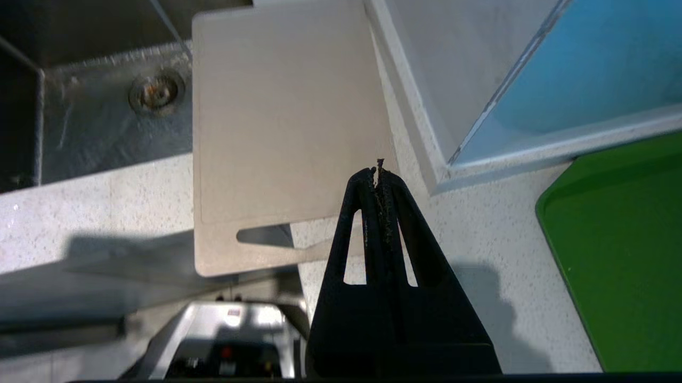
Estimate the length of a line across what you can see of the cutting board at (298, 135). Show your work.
Physical span ≈ 24.7 cm
Opposite edges: (193, 144), (389, 128)
Apparent span = sqrt((389 - 193)^2 + (144 - 128)^2) = 197 px
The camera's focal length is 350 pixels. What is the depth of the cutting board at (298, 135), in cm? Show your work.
Depth = focal length * physical span / apparent span = 350 * 24.7 / 197 = 43.9 cm
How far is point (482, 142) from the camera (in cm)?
32.1
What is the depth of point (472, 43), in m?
0.250
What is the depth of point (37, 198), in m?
0.422
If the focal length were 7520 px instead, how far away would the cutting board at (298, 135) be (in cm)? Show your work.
Depth = focal length * physical span / apparent span = 7520 * 24.7 / 197 = 942.9 cm
